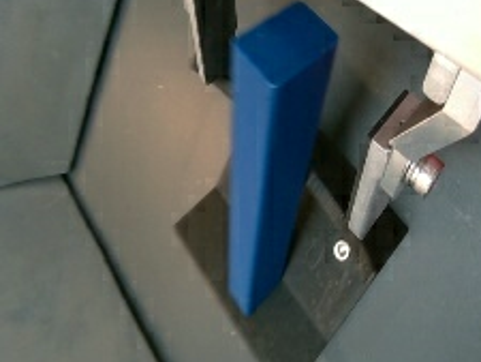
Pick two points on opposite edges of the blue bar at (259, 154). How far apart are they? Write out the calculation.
Physical size ≈ 14.4 cm
Edges: (230, 290), (293, 4)
Apparent size = √((293 - 230)² + (290 - 4)²) = 293 px
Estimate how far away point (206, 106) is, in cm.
26.9
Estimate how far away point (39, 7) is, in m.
0.305
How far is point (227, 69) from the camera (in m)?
0.167
